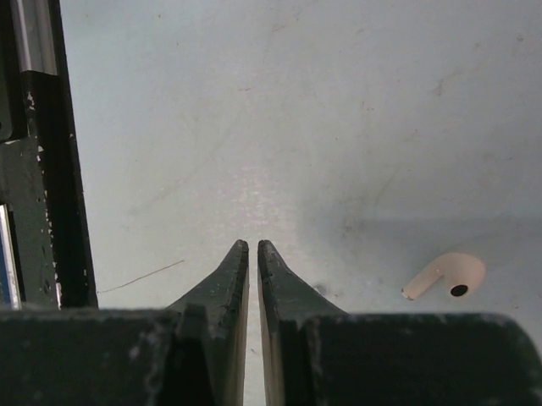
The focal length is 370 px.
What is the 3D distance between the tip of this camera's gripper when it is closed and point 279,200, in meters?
0.033

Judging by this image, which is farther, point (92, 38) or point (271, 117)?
point (92, 38)

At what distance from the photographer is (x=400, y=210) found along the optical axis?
0.153 meters

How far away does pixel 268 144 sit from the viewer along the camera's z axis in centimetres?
17.2

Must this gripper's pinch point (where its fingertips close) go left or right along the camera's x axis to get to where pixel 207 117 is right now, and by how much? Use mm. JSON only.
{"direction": "left", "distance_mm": 25}

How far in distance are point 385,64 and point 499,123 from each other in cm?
4.7

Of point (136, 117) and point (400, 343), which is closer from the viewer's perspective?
point (400, 343)

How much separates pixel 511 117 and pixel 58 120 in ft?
0.832

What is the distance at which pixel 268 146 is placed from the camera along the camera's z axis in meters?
0.172

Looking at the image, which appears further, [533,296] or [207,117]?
[207,117]

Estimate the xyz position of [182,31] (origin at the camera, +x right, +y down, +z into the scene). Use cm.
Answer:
(-4.5, -8.8, 18.4)

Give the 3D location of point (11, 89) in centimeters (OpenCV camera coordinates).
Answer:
(-17.1, -7.5, 23.0)

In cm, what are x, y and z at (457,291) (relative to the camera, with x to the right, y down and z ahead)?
(6.7, 3.2, 13.4)

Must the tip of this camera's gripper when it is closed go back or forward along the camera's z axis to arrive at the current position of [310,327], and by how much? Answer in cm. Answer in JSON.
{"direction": "back", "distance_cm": 11.5}

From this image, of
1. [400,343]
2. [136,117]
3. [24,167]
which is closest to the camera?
[400,343]

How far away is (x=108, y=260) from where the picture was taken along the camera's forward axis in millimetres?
223

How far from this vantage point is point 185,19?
18.2cm

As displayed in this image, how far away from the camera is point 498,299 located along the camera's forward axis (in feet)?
0.468

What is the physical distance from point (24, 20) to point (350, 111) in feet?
0.733

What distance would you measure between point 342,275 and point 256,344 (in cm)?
5.7

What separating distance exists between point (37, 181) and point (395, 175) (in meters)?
0.226

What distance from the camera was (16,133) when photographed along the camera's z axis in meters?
0.233

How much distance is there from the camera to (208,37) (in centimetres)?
17.8

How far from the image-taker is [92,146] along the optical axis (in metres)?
0.218

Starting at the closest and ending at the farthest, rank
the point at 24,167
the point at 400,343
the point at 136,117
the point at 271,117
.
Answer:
1. the point at 400,343
2. the point at 271,117
3. the point at 136,117
4. the point at 24,167

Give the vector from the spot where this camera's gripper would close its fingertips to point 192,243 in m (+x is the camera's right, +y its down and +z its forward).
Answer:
(-0.035, 0.004, 0.047)

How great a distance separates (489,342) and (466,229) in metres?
0.124
